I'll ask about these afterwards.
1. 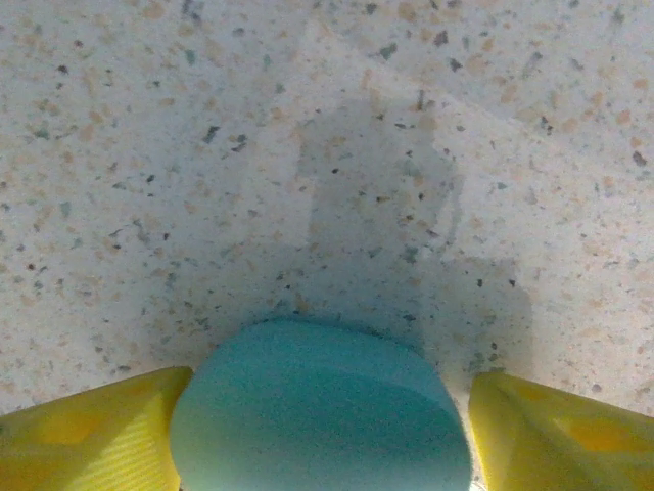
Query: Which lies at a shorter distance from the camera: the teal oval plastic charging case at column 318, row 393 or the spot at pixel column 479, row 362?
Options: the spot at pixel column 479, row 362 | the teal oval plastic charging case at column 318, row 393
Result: the teal oval plastic charging case at column 318, row 393
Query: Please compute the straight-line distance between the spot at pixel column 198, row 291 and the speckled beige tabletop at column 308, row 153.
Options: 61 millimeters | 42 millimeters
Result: 42 millimeters
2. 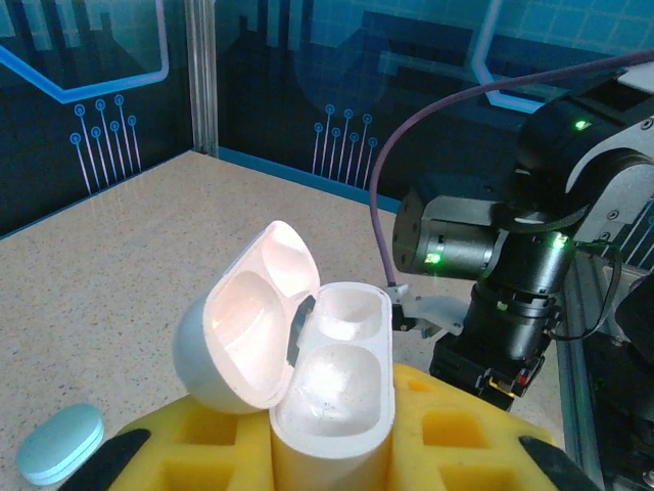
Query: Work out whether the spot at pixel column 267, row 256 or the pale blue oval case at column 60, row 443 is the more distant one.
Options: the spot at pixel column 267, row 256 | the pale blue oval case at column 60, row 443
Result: the pale blue oval case at column 60, row 443
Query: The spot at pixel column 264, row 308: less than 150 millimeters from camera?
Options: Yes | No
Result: Yes
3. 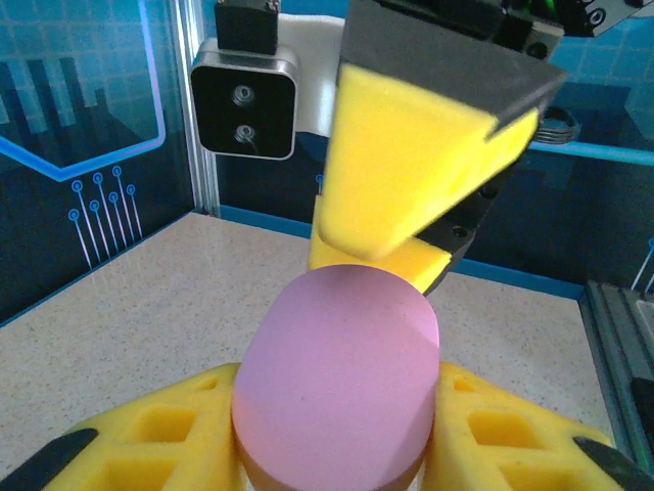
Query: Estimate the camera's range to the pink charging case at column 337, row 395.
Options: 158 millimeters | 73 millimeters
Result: 73 millimeters
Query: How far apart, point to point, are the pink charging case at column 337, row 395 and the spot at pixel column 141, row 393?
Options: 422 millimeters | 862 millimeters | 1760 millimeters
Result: 422 millimeters
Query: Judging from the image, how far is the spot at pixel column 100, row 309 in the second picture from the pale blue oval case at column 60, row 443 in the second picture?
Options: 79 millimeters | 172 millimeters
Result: 172 millimeters
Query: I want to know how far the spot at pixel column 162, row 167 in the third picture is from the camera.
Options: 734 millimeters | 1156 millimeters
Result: 734 millimeters
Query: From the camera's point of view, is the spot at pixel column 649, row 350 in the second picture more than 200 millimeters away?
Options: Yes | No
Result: Yes
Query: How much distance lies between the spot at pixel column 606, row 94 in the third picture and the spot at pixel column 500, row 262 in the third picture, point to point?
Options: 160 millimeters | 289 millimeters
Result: 289 millimeters
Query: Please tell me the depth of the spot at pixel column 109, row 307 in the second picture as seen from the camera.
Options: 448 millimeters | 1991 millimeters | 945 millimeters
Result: 448 millimeters
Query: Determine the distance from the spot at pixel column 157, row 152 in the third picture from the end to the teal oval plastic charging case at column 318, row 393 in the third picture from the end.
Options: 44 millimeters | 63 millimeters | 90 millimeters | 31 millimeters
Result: 63 millimeters
